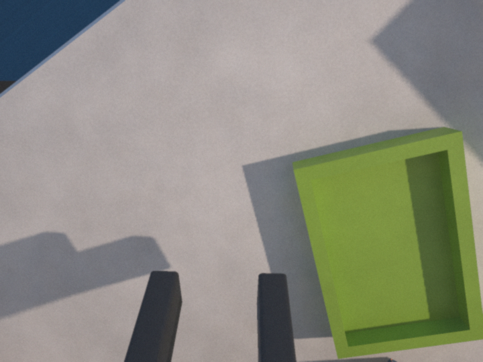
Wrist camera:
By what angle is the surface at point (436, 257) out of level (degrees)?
0
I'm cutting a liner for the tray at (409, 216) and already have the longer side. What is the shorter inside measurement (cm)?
4.7
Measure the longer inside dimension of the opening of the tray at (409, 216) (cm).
7.3
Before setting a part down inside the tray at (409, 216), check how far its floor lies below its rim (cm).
0.8
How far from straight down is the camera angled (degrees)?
17
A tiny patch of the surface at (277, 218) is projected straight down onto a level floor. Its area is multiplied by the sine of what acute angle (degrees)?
90
